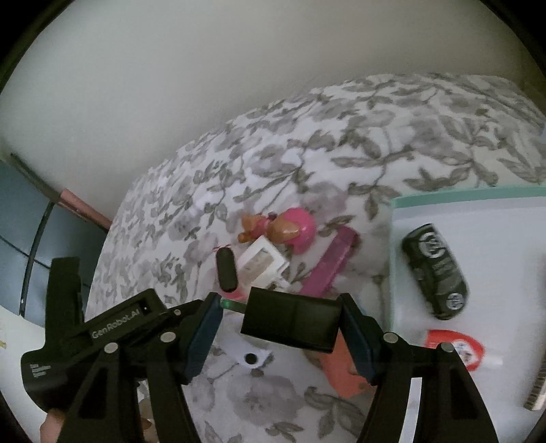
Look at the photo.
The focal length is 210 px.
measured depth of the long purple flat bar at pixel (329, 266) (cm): 16.8
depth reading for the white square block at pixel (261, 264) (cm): 18.1
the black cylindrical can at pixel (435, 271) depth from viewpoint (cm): 10.6
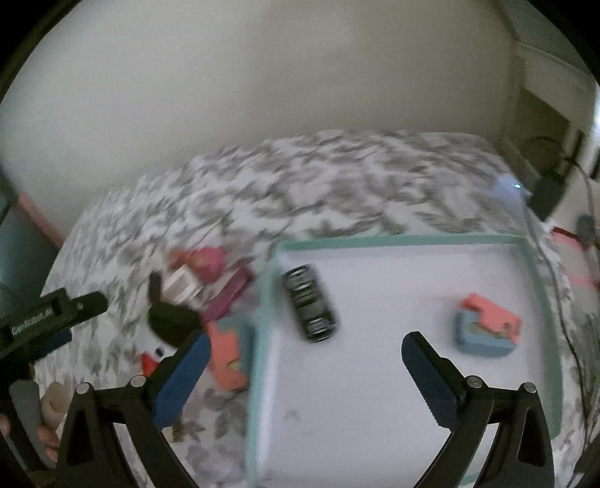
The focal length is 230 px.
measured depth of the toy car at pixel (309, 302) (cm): 18.9
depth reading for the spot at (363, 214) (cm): 26.6
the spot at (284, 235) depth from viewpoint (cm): 26.9
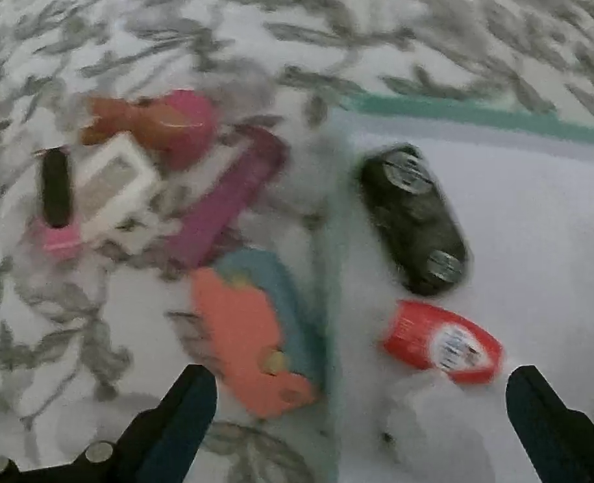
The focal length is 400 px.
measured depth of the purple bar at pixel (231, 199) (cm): 19.0
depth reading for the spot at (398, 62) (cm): 22.1
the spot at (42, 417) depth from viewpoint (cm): 16.6
